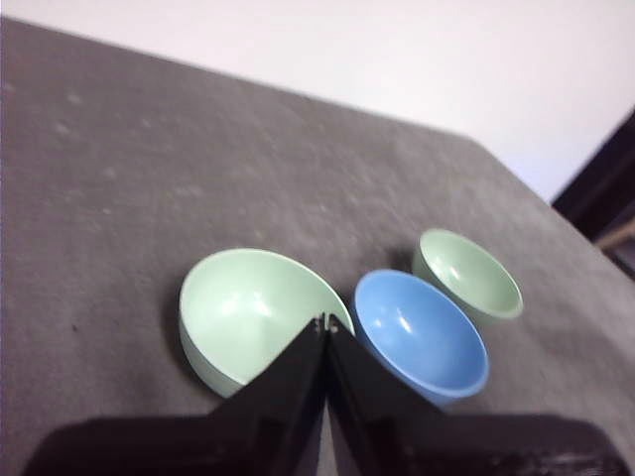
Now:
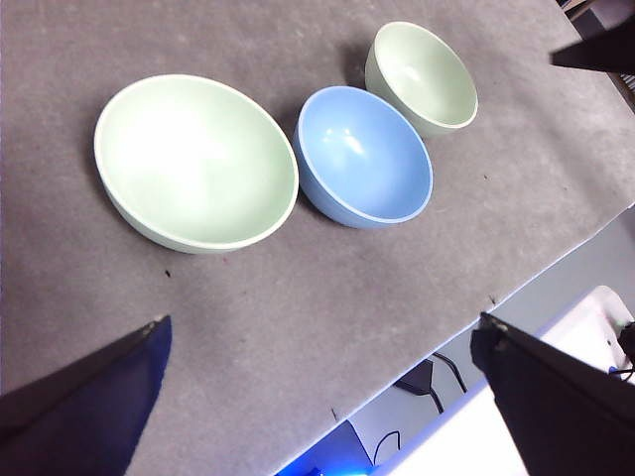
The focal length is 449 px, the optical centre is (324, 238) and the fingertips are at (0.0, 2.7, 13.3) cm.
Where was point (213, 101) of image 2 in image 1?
[281, 273]
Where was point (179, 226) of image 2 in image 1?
[240, 370]
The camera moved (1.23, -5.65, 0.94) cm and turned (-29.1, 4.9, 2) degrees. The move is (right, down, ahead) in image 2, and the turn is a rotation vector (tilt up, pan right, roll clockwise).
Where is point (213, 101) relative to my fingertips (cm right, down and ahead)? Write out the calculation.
In image 1: (281, 273)
Lens distortion: small
With the camera's turn undone = (281, 273) rotated by (29.1, -4.9, -2) degrees = (232, 33)
Parallax in y = 33 - 101 = -68 px
Pixels from centre = 33 - 238 = -205 px
Depth = (focal length * move down - pixels from centre * move ahead) / parallax = (449 * (-5.65) - (-205) * 0.94) / (-68) = (-2536.85 - (-192.7)) / (-68) = -2344.15 / (-68) = 34.5 cm
Right of the camera = (x - centre x) * depth / focal length = (213 - 324) * 34.5 / 449 = -8.5 cm
Down from the camera = (y - centre y) * depth / focal length = (101 - 238) * 34.5 / 449 = -10.5 cm
From the fingertips = (right, down, depth) - fingertips = (-8.5, -10.5, 34.5) - (0.0, 2.7, 13.3) = (-8.5, -13.2, 21.2) cm
Would closing now pinch that exact spot? no
